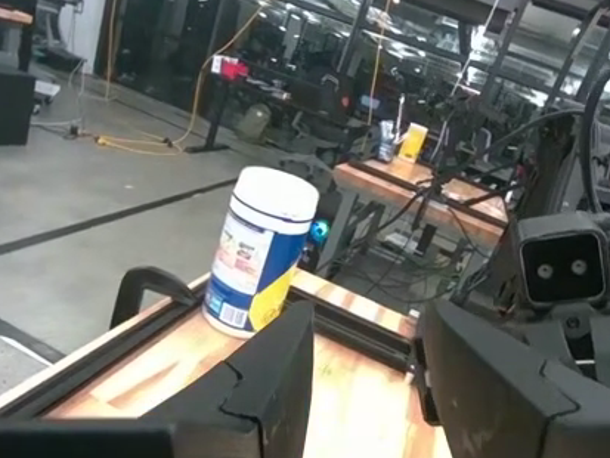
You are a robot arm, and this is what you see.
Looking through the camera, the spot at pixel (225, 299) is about 0.63 m away.
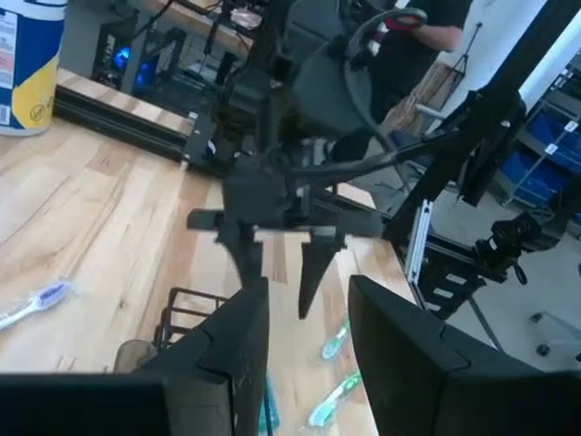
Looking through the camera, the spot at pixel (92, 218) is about 0.46 m away.
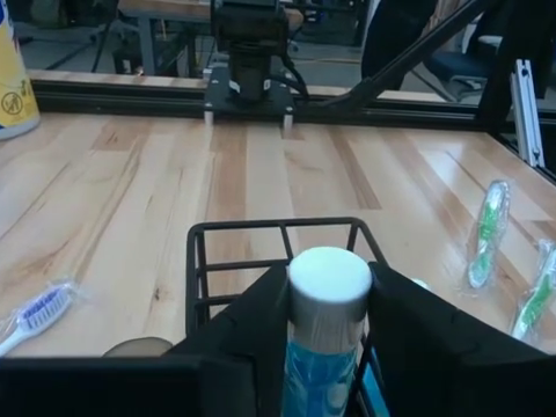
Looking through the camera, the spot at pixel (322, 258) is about 0.10 m away.
